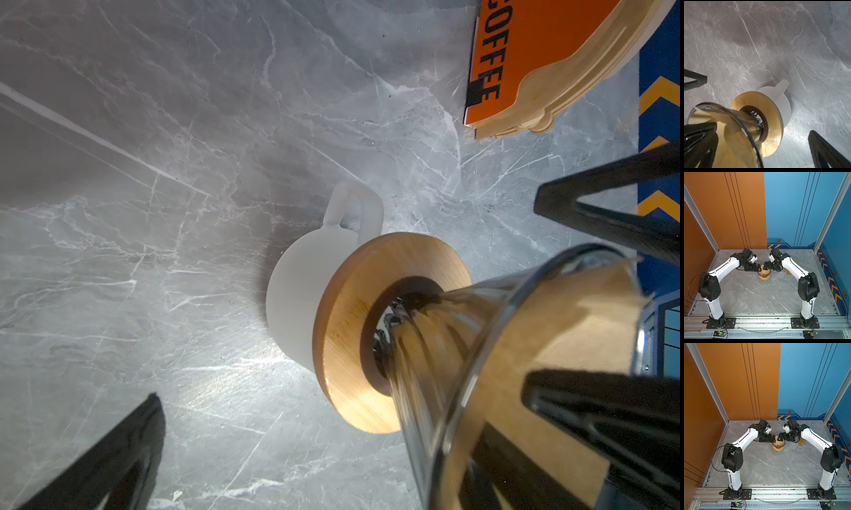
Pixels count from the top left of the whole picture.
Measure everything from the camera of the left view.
estimated depth of the spot at x=182, y=155:
6.7 in
camera depth of the spot at x=581, y=47:
8.7 in
camera-to-orange strip at pixel x=546, y=57 distance:
9.4 in
less depth (the spot at x=91, y=303 vs the spot at x=469, y=443):
The spot at x=469, y=443
the spot at x=402, y=270 to the orange strip at pixel x=546, y=57 straight line:
8.4 in
distance from the spot at x=536, y=221 to the spot at x=182, y=155:
15.6 in
farther of the spot at x=265, y=464 and the spot at x=536, y=221:
The spot at x=536, y=221
